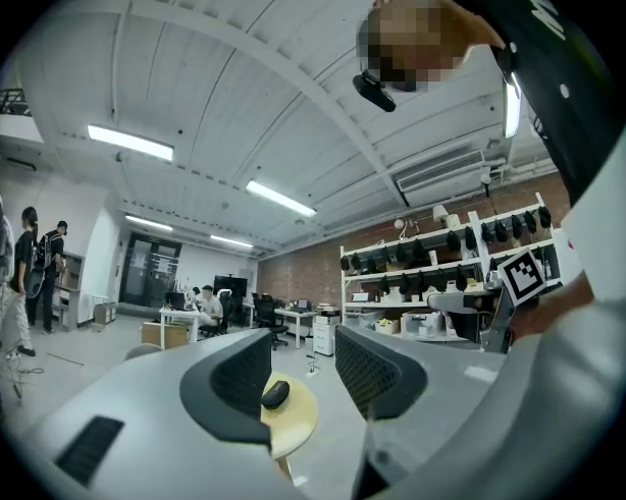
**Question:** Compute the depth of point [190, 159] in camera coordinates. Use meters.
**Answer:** Roughly 1.761 m from the viewpoint.

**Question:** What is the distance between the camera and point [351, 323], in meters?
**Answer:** The depth is 2.195 m.

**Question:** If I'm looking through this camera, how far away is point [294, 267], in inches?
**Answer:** 193.2 in.

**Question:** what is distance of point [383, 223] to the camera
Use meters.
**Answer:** 3.048 m or so.

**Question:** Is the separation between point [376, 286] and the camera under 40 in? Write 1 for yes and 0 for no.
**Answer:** 0

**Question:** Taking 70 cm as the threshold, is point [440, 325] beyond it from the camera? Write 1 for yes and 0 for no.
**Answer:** 1

